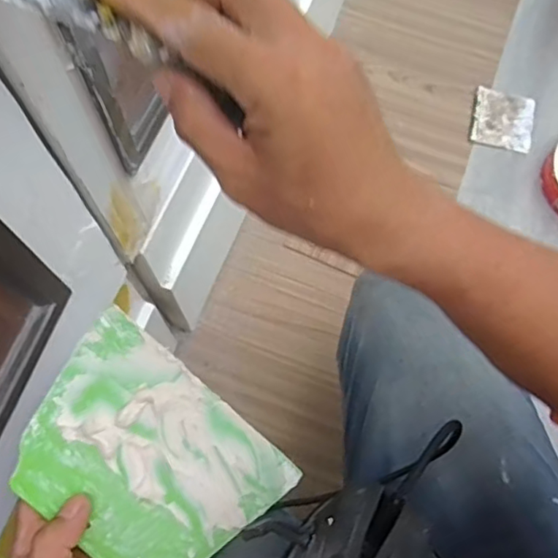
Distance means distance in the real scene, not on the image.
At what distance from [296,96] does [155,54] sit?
0.068 metres

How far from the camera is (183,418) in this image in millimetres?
390

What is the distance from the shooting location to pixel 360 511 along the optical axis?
29.6 cm

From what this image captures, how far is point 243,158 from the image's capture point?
251mm

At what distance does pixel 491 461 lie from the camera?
1.631 ft

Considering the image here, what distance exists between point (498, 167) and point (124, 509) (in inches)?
30.71

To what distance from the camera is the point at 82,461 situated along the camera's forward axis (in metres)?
0.381

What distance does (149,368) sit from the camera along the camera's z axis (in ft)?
1.282

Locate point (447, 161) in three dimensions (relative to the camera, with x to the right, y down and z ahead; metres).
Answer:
(0.270, -0.188, 0.940)

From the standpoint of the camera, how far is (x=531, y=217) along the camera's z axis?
0.896m

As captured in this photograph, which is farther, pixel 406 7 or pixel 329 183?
pixel 406 7

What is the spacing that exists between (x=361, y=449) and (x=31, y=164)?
1.224 ft

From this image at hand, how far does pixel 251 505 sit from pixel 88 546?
0.348 feet

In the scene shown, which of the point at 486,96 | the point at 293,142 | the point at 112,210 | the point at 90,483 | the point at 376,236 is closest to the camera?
the point at 293,142

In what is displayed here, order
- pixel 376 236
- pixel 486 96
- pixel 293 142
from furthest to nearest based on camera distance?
1. pixel 486 96
2. pixel 376 236
3. pixel 293 142

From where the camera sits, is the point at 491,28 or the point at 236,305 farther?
the point at 491,28

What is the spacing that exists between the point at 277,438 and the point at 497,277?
556 mm

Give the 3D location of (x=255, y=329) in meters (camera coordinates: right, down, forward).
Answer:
(-0.034, 0.075, 0.867)

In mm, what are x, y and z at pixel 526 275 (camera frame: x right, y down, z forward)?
(124, -2, 292)

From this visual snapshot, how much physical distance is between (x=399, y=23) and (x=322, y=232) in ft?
2.967

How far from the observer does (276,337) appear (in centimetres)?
86.2

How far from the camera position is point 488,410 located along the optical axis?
0.524 meters

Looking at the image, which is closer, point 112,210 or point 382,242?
point 382,242
